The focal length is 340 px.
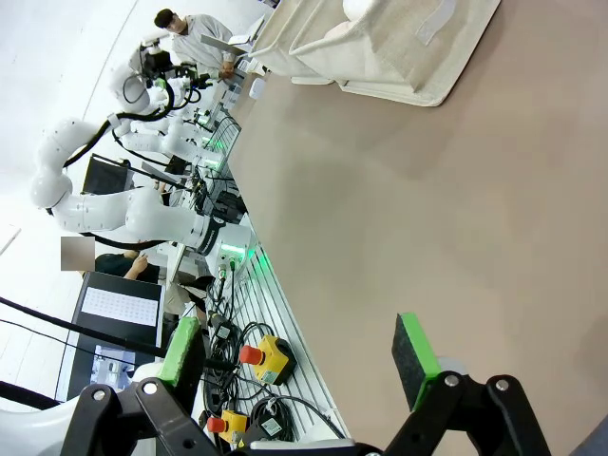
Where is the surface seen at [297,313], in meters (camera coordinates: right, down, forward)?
(-0.009, 0.105, 0.454)

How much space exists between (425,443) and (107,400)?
3.65 inches

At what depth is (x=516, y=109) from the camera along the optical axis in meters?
0.254

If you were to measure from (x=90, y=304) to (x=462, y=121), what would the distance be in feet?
4.463

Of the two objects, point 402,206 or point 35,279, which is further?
point 35,279

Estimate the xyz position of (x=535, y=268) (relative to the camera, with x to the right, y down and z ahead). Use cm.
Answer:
(16.5, 2.4, 20.7)

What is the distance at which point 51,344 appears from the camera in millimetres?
2835

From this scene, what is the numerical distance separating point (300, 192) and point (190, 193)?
2.227 metres

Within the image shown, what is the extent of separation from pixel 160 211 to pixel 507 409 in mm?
1016

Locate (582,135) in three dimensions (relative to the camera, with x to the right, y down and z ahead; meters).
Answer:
(0.211, -0.076, 0.192)

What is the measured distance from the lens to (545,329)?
7.31 inches

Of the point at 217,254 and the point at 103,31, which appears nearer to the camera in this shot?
the point at 217,254

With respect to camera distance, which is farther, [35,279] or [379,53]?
[35,279]

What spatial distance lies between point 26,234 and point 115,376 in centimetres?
434.1

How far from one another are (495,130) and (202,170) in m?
2.077

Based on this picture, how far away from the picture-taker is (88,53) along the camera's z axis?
11.215ft

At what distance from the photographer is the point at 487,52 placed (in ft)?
0.977

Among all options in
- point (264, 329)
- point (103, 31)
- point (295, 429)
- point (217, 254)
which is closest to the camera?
point (295, 429)

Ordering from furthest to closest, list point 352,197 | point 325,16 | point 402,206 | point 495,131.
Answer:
point 325,16
point 352,197
point 402,206
point 495,131

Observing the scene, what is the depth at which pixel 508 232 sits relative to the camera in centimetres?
23.5

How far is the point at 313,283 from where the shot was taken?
446mm

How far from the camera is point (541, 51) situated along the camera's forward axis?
0.775ft

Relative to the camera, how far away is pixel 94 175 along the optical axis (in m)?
2.137
